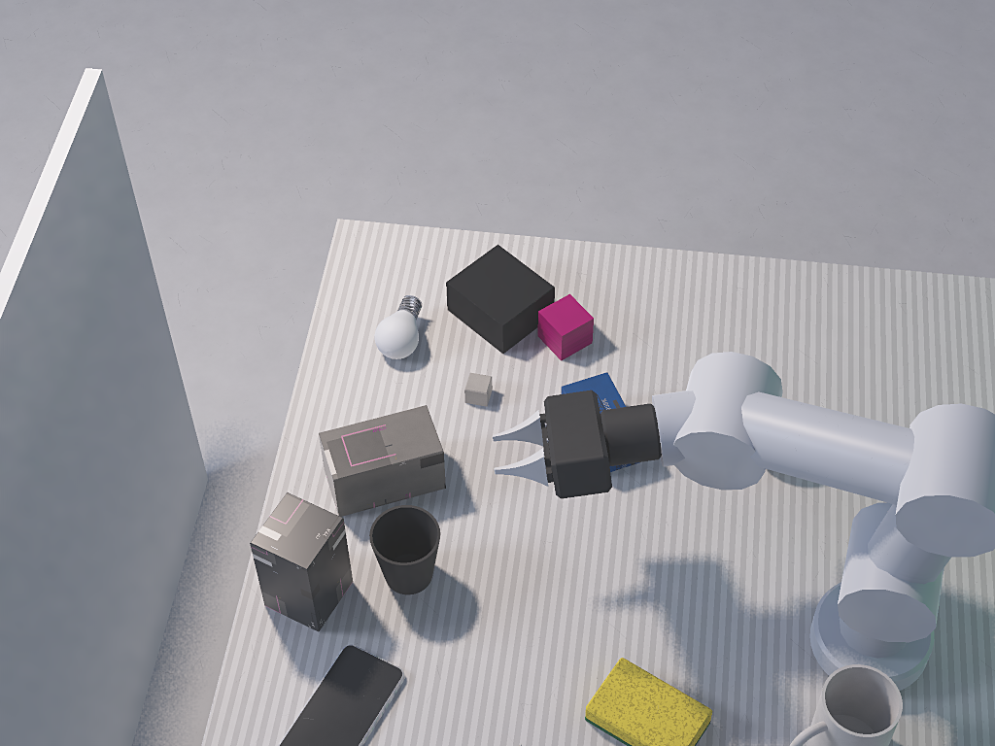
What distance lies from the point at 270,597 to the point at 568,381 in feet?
1.469

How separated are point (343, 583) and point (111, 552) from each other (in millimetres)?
562

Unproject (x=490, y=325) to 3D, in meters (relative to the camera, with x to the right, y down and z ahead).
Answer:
(-0.009, -0.056, 1.966)

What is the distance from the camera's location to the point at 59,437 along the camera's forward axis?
6.447ft

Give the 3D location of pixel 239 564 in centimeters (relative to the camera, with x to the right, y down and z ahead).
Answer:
(-40.1, 29.9, 257.6)

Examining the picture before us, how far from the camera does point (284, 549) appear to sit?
1.670 metres

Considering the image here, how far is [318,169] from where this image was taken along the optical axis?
310.4 cm

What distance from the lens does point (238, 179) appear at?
309.0 cm

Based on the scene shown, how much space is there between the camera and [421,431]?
182.5cm

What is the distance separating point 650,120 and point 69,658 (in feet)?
5.295

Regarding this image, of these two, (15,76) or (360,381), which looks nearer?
(360,381)

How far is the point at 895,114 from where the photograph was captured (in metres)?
3.183

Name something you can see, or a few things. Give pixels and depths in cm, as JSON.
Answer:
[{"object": "cup", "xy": [406, 545], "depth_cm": 180.0}, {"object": "bulb", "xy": [399, 329], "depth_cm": 194.5}]

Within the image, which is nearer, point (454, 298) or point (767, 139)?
point (454, 298)

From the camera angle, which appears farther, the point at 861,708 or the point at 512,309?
the point at 512,309

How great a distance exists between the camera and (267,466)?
2.690 meters

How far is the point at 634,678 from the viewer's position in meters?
1.689

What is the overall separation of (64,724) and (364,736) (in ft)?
1.923
